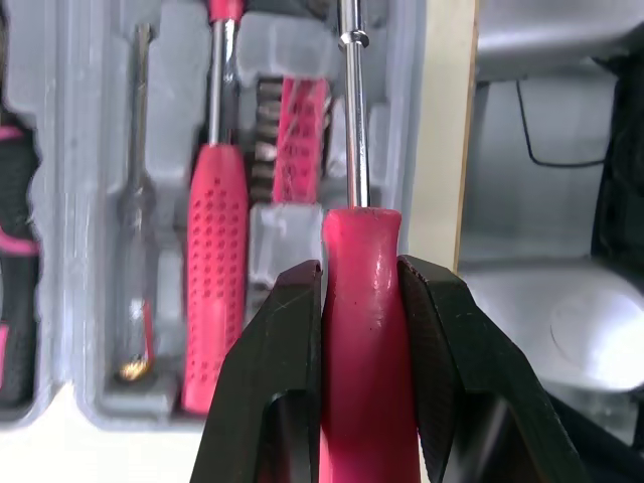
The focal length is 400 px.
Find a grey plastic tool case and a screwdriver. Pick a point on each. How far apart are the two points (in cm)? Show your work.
Grey plastic tool case: pixel (67, 74), depth ≈ 13.5 cm
Screwdriver: pixel (217, 206), depth ≈ 14.5 cm
Offset across the image ≈ 6.6 cm
Depth offset = 14.5 - 13.5 = 1.0 cm
Distance = √(offset across the image² + depth offset²) = √(6.6² + 1.0²) = 6.7 cm
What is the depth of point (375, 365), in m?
0.076
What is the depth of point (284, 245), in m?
0.153
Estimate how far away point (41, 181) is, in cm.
13.9
